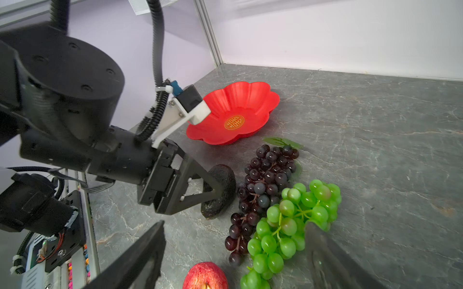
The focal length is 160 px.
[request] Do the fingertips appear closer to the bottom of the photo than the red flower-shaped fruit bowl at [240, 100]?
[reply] yes
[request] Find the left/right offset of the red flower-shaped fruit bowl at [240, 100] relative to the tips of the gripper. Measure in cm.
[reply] right 2.7
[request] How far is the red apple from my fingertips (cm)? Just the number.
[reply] 14.7
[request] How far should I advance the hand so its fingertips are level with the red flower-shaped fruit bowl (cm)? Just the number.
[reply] 43.9
